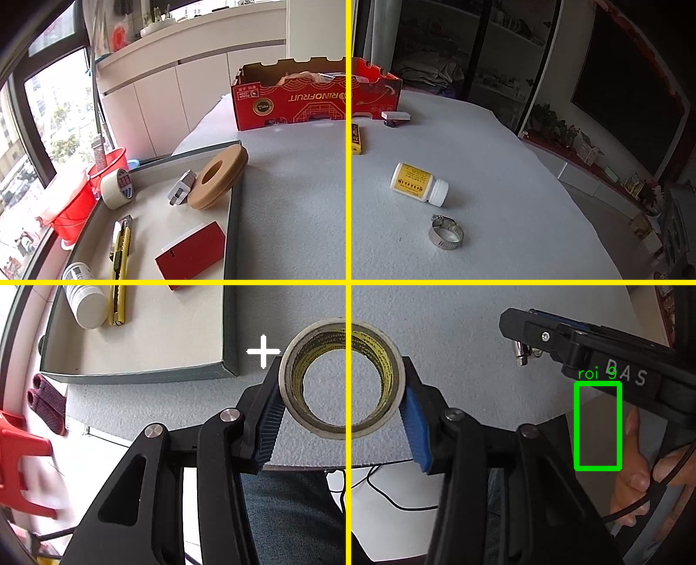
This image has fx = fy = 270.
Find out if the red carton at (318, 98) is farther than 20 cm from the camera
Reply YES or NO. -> YES
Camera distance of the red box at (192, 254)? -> 20 cm
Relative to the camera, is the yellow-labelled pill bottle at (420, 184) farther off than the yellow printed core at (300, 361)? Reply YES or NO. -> YES
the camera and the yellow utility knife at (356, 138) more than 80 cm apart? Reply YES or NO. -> NO
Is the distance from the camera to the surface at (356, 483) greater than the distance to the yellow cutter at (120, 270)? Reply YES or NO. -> YES
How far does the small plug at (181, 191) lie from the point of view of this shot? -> 24 cm
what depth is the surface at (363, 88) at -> 35 cm
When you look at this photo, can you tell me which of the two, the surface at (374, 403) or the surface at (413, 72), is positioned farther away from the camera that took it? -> the surface at (413, 72)
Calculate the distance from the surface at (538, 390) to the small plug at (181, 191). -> 41 cm
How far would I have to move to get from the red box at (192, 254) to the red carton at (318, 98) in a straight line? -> 34 cm
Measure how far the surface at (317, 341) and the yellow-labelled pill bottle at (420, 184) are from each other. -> 23 cm
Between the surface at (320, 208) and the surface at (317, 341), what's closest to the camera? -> the surface at (317, 341)
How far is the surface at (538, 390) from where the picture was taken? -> 18 cm
